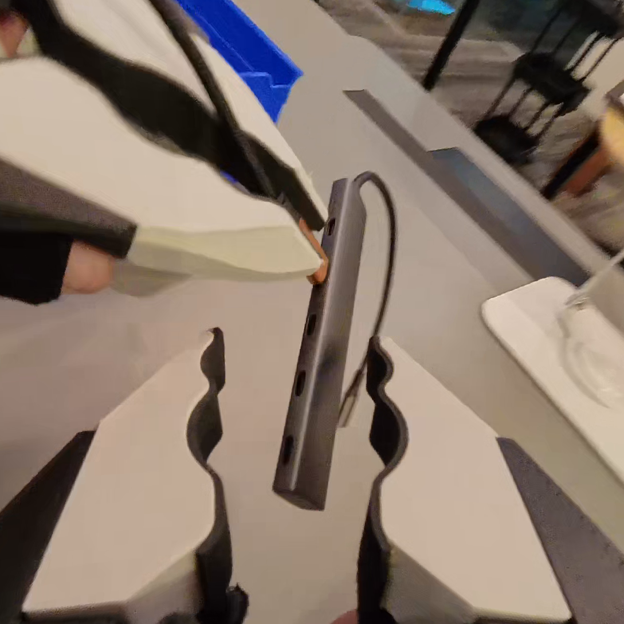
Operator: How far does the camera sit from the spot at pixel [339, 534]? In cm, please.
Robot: 25.8 centimeters.
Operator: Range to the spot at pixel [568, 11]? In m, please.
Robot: 2.150 meters.
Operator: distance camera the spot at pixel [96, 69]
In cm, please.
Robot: 12.1 centimeters.
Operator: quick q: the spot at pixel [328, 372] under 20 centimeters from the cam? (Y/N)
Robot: Y.
